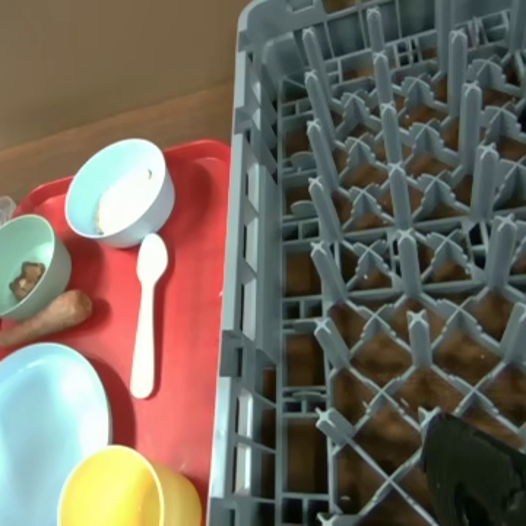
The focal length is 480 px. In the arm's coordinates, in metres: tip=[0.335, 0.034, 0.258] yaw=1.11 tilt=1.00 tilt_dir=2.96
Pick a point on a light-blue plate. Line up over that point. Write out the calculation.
Light-blue plate: pixel (35, 424)
Going straight down, the gripper lands at: (358, 502)
Gap right in the picture ≈ -0.282 m
Gap up in the picture ≈ 0.069 m
Picture right, in the arm's axes = (cos(yaw), sin(yaw)) = (cos(1.11), sin(1.11)) = (0.445, 0.896)
Picture up, in the arm's axes = (-sin(yaw), cos(yaw)) = (-0.896, 0.445)
Move = gap right × picture right + gap up × picture up = -0.282 × (0.445, 0.896) + 0.069 × (-0.896, 0.445) = (-0.187, -0.222) m
Target = tip + move = (0.335, 0.034) + (-0.187, -0.222) = (0.148, -0.188) m
Distance to move = √((-0.187)² + (-0.222)²) = 0.290 m
Lined up before moving (within 0.02 m)? 0.290 ≥ 0.02, so no
